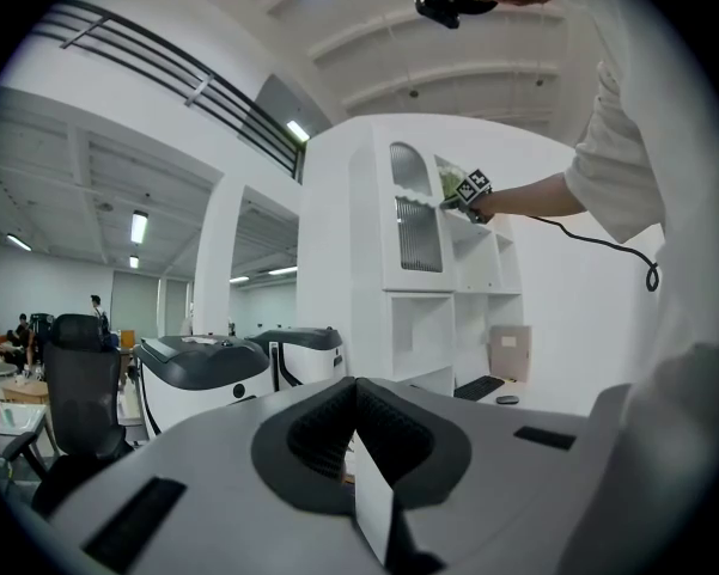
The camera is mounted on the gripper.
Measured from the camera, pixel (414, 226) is 54.8 centimeters away.
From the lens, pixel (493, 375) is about 92.2 centimeters away.
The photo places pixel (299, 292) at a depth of 186.1 centimeters.
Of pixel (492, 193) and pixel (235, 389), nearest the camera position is pixel (492, 193).
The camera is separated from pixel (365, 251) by 58.7 centimeters.
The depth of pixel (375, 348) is 52.0 centimeters.
